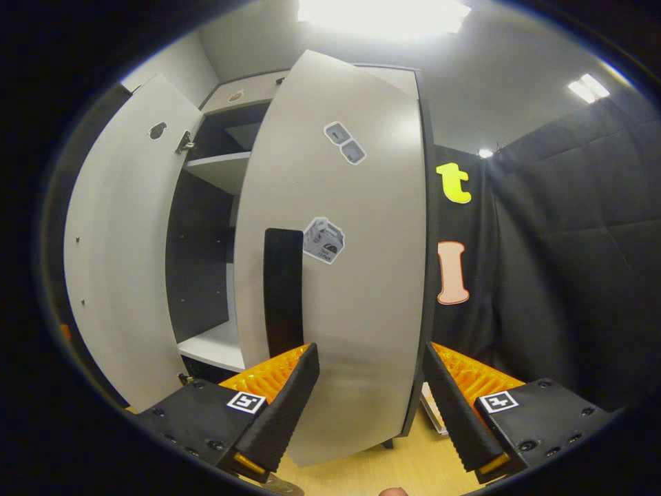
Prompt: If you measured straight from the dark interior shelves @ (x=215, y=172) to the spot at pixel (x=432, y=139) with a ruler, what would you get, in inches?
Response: My estimate is 19.7 in.

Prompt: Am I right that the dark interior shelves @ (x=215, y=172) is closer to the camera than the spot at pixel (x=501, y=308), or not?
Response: yes

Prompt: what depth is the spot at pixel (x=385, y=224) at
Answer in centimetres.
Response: Around 30.3 cm.

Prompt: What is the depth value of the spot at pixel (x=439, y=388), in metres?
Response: The camera is 0.087 m from the spot at pixel (x=439, y=388).

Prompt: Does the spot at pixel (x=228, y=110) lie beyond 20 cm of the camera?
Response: yes

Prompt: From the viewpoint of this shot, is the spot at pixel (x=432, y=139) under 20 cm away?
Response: no

